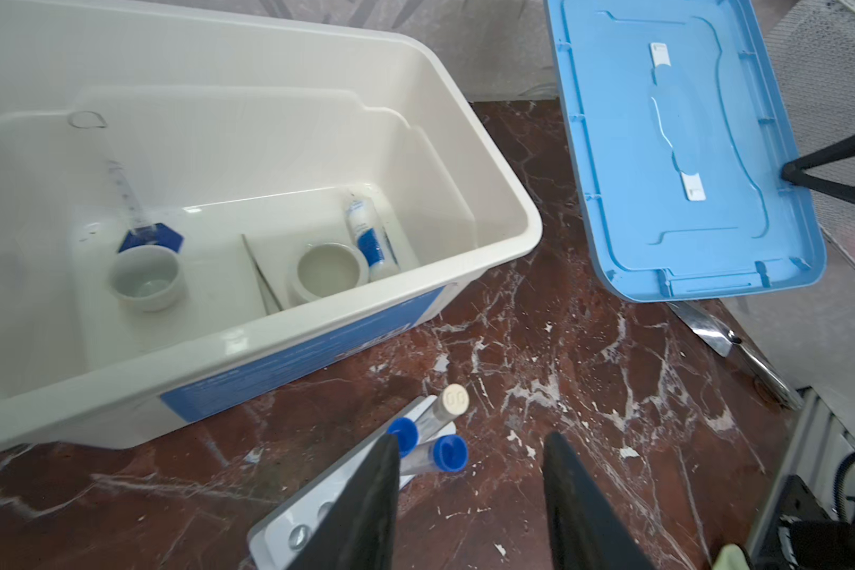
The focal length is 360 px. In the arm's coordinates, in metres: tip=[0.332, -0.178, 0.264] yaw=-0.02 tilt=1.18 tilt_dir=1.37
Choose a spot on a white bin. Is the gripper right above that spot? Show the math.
White bin: at (432, 124)
Where the gripper would land: (336, 522)
Offset right in the picture ≈ 0.008 m
Offset up in the picture ≈ 0.294 m
Picture right, in the arm's axes = (cos(yaw), sin(yaw)) = (cos(-0.02), sin(-0.02)) = (1.000, -0.020)
Picture up, in the arm's axes = (-sin(yaw), cos(yaw)) = (0.020, 1.000)
Move = offset right * picture right + offset up * picture up = 0.008 * (1.000, -0.020) + 0.294 * (0.020, 1.000) = (0.014, 0.294) m
New position = tip + move = (0.332, -0.178) + (0.014, 0.294) = (0.346, 0.116) m
Length of the move = sqrt(0.014^2 + 0.294^2) = 0.294 m
Lined up (within 0.02 m)? 0.294 >= 0.02, so no
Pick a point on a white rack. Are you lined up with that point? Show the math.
White rack: at (318, 501)
Where the gripper would land: (336, 522)
Offset right in the picture ≈ -0.020 m
Offset up in the picture ≈ 0.008 m
Picture right, in the arm's axes = (cos(yaw), sin(yaw)) = (cos(-0.02), sin(-0.02)) = (1.000, -0.020)
Picture up, in the arm's axes = (-sin(yaw), cos(yaw)) = (0.020, 1.000)
Move = offset right * picture right + offset up * picture up = -0.020 * (1.000, -0.020) + 0.008 * (0.020, 1.000) = (-0.020, 0.008) m
New position = tip + move = (0.332, -0.178) + (-0.020, 0.008) = (0.312, -0.170) m
Length of the move = sqrt((-0.020)^2 + 0.008^2) = 0.022 m
Lined up (within 0.02 m)? 0.022 >= 0.02, so no
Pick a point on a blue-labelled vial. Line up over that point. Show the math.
Blue-labelled vial: at (369, 238)
Where the gripper would land: (336, 522)
Offset right in the picture ≈ -0.022 m, after correcting for the viewing angle (in raw pixels, the point is right of the landing spot)
Offset up in the picture ≈ 0.226 m
Picture right, in the arm's axes = (cos(yaw), sin(yaw)) = (cos(-0.02), sin(-0.02)) = (1.000, -0.020)
Picture up, in the arm's axes = (-sin(yaw), cos(yaw)) = (0.020, 1.000)
Move = offset right * picture right + offset up * picture up = -0.022 * (1.000, -0.020) + 0.226 * (0.020, 1.000) = (-0.017, 0.226) m
New position = tip + move = (0.332, -0.178) + (-0.017, 0.226) = (0.315, 0.048) m
Length of the move = sqrt((-0.017)^2 + 0.226^2) = 0.227 m
Lined up before the move (within 0.02 m)? 0.227 >= 0.02, so no
